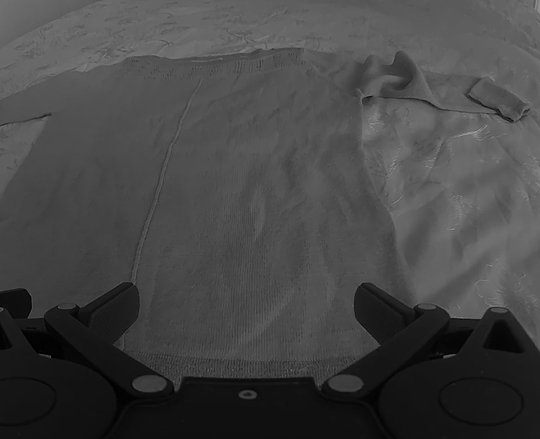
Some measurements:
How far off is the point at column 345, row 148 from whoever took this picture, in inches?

11.9in.

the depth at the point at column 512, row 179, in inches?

10.4in.

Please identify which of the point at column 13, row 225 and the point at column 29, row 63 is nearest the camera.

The point at column 13, row 225.

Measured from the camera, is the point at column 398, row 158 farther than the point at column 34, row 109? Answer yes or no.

No.

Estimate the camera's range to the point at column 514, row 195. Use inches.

9.9in.

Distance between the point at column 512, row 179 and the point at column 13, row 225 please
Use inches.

19.0in.

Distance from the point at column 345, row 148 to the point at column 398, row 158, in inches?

2.1in.

